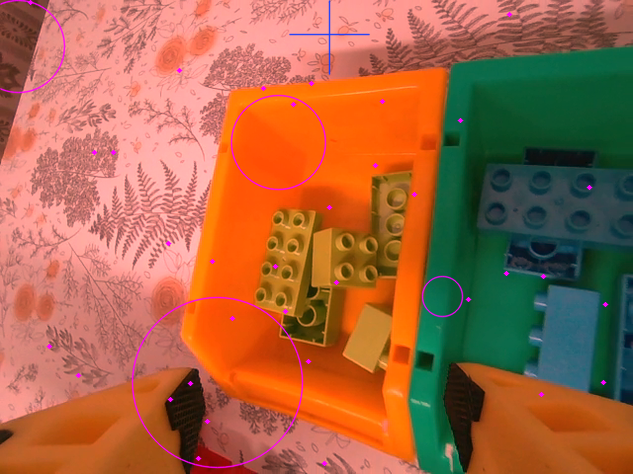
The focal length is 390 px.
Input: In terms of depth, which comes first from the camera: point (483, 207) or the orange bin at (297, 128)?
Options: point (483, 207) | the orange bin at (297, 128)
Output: point (483, 207)
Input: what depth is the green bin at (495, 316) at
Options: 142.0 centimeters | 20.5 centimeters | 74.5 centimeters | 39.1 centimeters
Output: 20.5 centimeters
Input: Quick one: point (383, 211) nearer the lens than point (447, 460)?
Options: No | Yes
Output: No
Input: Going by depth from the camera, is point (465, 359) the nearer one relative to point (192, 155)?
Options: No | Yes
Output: Yes
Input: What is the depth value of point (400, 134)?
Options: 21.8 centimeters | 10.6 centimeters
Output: 21.8 centimeters
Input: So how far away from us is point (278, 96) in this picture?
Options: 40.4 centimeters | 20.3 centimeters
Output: 20.3 centimeters
